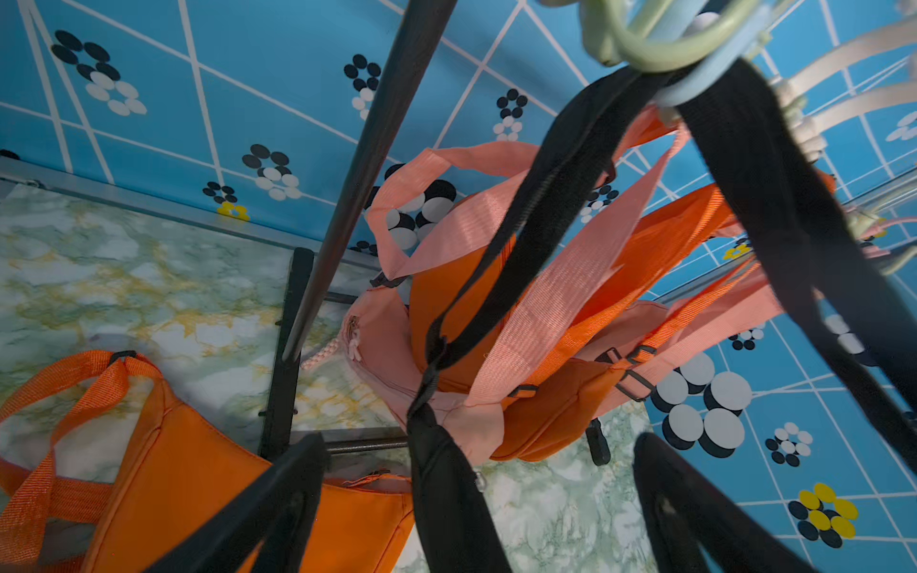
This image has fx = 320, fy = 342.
### How far away does the bag near [186, 470] sit from the point where this was shot, in centimeters? Digits only.
29.3

### You're looking through the wrist camera. How would you move to aim straight at the bag near [186, 470], in centimeters? Digits only. Positive means right and up.
[-26.2, -19.7]

